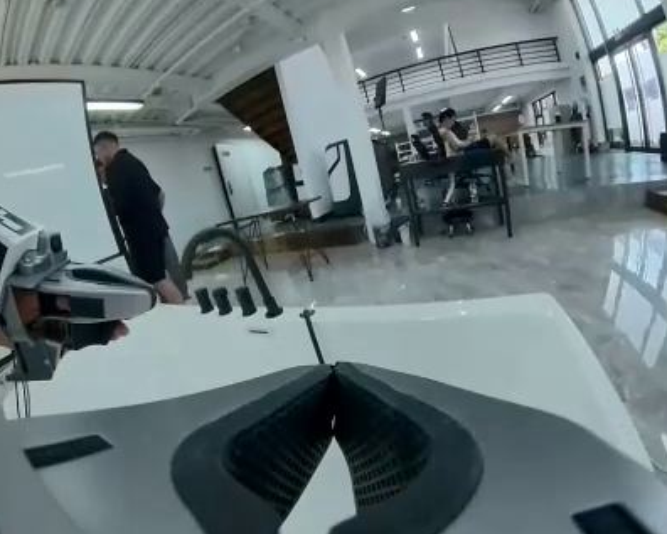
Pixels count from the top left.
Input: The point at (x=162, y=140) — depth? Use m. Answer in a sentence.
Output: Its depth is about 3.78 m.
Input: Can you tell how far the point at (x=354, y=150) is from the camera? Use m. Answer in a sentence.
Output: The depth is 2.80 m.
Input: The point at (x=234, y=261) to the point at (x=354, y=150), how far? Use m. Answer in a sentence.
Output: My estimate is 2.57 m.
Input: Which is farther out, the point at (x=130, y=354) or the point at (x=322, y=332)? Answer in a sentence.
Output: The point at (x=130, y=354) is farther.
